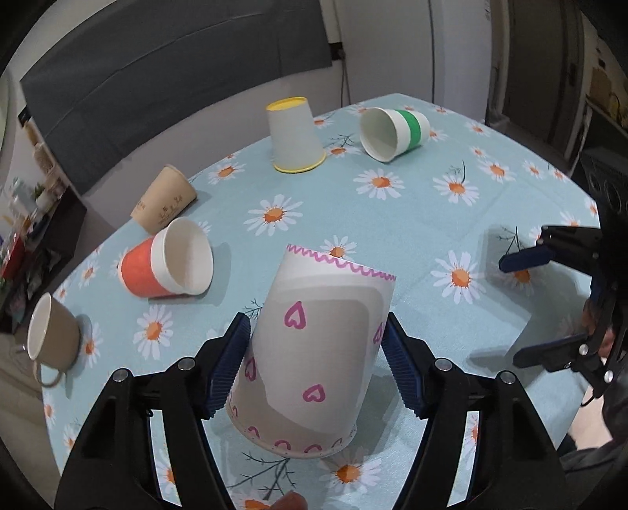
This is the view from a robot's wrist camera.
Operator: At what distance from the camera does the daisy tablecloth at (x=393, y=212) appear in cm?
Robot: That's 24.5 cm.
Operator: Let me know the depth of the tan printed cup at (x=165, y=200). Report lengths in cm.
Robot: It's 26.7 cm away.
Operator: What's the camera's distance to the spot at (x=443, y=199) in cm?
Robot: It's roughly 24.6 cm from the lens.
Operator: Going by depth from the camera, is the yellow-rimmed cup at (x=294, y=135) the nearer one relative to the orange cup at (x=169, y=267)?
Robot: nope
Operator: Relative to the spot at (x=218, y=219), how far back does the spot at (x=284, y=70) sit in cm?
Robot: It's 45.5 cm farther away.
